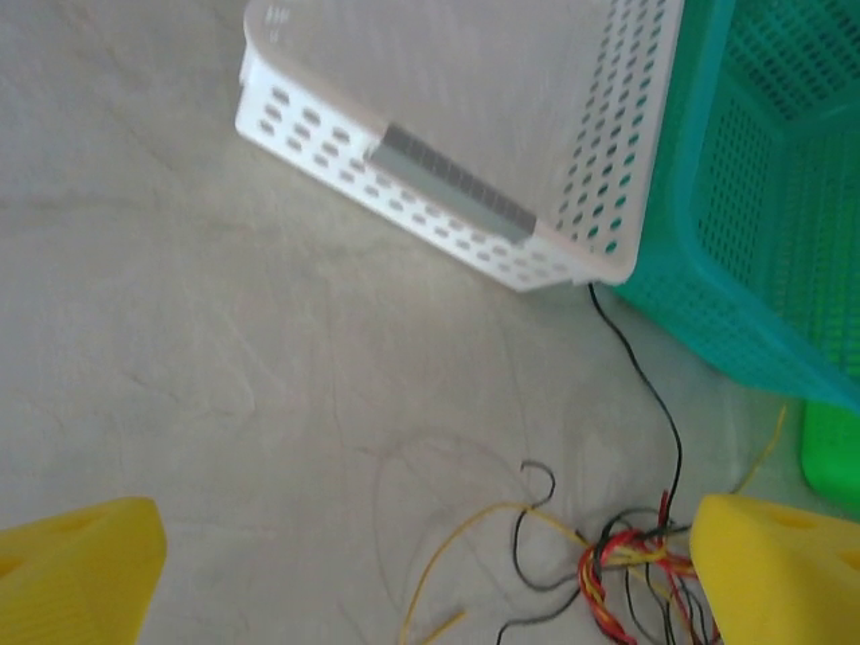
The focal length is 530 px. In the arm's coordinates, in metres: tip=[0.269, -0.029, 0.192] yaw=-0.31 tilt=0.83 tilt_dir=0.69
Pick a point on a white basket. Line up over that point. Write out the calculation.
White basket: at (444, 188)
Where the gripper would land: (232, 474)
Error right in the image ≈ 0.064 m
Error up in the image ≈ 0.119 m
Image right, in the arm's axes = (cos(yaw), sin(yaw)) = (cos(-0.31), sin(-0.31)) = (0.952, -0.305)
Image up, in the arm's axes = (-sin(yaw), cos(yaw)) = (0.305, 0.952)
Move = error right * image right + error up * image up = 0.064 * (0.952, -0.305) + 0.119 * (0.305, 0.952) = (0.097, 0.094) m
New position = tip + move = (0.269, -0.029) + (0.097, 0.094) = (0.366, 0.065) m
Distance to move = sqrt(0.097^2 + 0.094^2) = 0.135 m
Lined up already (within 0.02 m)? 0.135 >= 0.02, so no
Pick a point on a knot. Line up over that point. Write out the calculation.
Knot: at (632, 558)
Where the gripper would land: (232, 474)
Error right in the image ≈ 0.231 m
Error up in the image ≈ -0.057 m
Image right, in the arm's axes = (cos(yaw), sin(yaw)) = (cos(-0.31), sin(-0.31)) = (0.952, -0.305)
Image up, in the arm's axes = (-sin(yaw), cos(yaw)) = (0.305, 0.952)
Move = error right * image right + error up * image up = 0.231 * (0.952, -0.305) + (-0.057) * (0.305, 0.952) = (0.203, -0.125) m
New position = tip + move = (0.269, -0.029) + (0.203, -0.125) = (0.472, -0.154) m
Distance to move = sqrt(0.203^2 + (-0.125)^2) = 0.238 m
Lined up already (within 0.02 m)? 0.238 >= 0.02, so no
